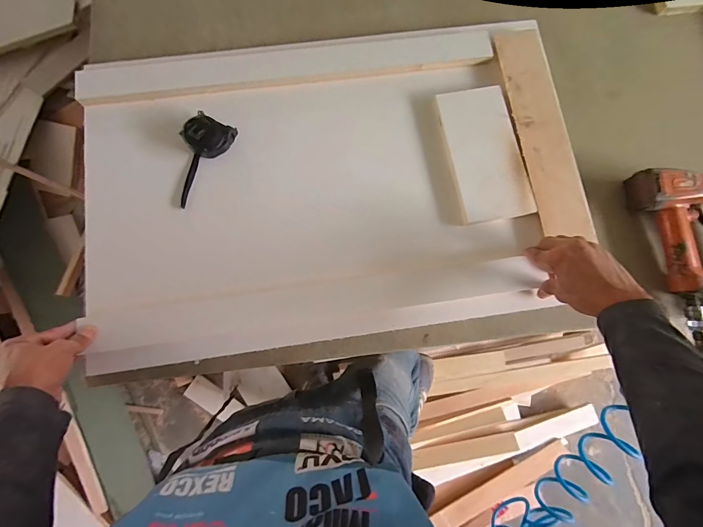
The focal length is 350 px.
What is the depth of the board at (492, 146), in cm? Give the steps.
Edge pixels: (467, 90), (500, 219)
Real span: about 21.4 cm
Span in pixels = sqrt((500 - 467)^2 + (219 - 90)^2) = 133 px
Depth = focal length * real span / span in pixels = 350 * 21.4 / 133 = 56.3 cm
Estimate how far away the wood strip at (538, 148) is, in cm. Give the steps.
Edge pixels: (513, 31), (570, 235)
Real span: about 33.8 cm
Span in pixels = sqrt((570 - 513)^2 + (235 - 31)^2) = 212 px
Depth = focal length * real span / span in pixels = 350 * 33.8 / 212 = 55.8 cm
